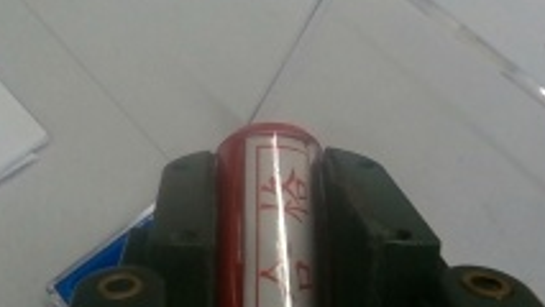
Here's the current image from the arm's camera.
Relative to the camera, is the spot at (408, 88) nearer than the red stamp at (267, 244)? (Y/N) -> N.
what depth is the spot at (400, 211) at
In meters, please. -> About 0.086m.
the camera and the spot at (469, 257) less than 0.46m apart? (Y/N) -> Y.
